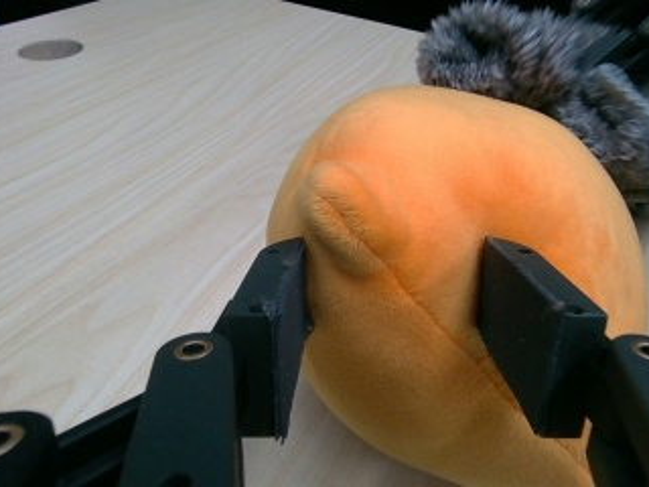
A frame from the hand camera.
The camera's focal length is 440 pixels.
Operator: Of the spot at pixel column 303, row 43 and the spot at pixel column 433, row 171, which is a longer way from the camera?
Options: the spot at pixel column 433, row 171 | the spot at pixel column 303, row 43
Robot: the spot at pixel column 303, row 43
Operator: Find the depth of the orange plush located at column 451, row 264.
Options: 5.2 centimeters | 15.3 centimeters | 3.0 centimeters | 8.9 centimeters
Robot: 8.9 centimeters
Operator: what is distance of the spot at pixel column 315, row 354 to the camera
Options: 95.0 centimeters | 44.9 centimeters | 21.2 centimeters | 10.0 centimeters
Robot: 10.0 centimeters
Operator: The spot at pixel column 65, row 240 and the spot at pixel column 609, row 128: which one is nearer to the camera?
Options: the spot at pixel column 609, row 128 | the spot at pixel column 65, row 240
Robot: the spot at pixel column 609, row 128
